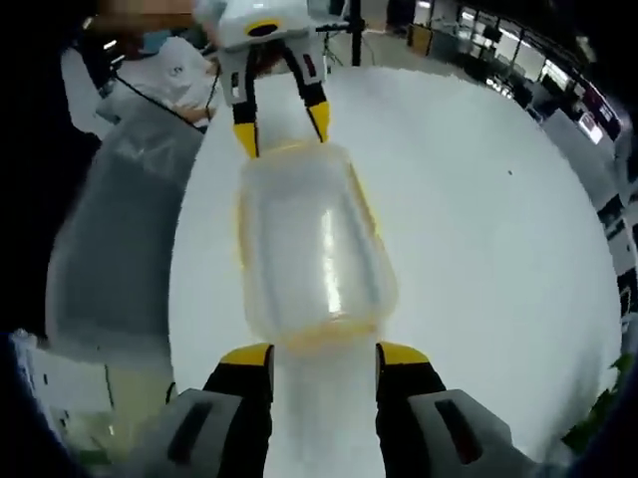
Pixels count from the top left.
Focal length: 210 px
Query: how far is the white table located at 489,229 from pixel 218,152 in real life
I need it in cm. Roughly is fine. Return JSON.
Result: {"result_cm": 45}
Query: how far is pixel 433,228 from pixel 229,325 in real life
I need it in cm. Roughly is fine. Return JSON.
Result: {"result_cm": 26}
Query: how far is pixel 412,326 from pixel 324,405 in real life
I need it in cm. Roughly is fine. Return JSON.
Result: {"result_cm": 12}
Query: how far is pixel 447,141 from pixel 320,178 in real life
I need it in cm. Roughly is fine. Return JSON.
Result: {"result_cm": 26}
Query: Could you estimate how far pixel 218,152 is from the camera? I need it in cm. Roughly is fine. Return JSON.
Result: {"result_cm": 32}
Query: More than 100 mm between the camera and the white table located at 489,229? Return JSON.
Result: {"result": true}
